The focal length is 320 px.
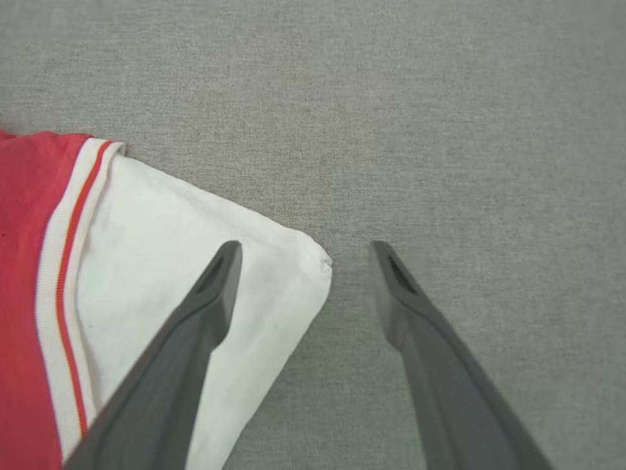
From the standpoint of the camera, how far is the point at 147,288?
0.479 ft

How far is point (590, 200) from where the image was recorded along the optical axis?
0.183 metres

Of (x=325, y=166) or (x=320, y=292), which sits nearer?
(x=320, y=292)

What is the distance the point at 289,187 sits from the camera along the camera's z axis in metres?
0.167

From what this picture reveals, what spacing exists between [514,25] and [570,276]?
168 millimetres

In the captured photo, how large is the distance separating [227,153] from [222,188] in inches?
0.81

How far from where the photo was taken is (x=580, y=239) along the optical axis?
6.96 inches

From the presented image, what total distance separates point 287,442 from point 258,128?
0.515 ft

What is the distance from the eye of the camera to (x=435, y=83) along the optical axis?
0.190 meters

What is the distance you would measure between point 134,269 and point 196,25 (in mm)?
151

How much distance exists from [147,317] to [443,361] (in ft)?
0.425

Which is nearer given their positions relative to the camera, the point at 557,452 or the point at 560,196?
the point at 557,452

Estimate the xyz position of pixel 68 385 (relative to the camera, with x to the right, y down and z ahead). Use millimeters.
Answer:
(-109, 67, 135)

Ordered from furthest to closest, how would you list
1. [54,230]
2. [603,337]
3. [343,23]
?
[343,23]
[603,337]
[54,230]

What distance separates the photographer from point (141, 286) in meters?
0.146

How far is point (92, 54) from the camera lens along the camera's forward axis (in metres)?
0.177

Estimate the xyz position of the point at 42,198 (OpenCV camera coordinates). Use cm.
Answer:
(-13.4, -1.8, 14.8)

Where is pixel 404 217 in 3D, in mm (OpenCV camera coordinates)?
(48, -9, 170)

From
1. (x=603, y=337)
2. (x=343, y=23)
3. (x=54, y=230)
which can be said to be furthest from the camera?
(x=343, y=23)

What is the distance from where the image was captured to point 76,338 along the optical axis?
14.0 cm

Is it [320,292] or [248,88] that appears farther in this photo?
[248,88]

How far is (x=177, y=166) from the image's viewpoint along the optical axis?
0.164 metres

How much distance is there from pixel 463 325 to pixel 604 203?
4.48 inches
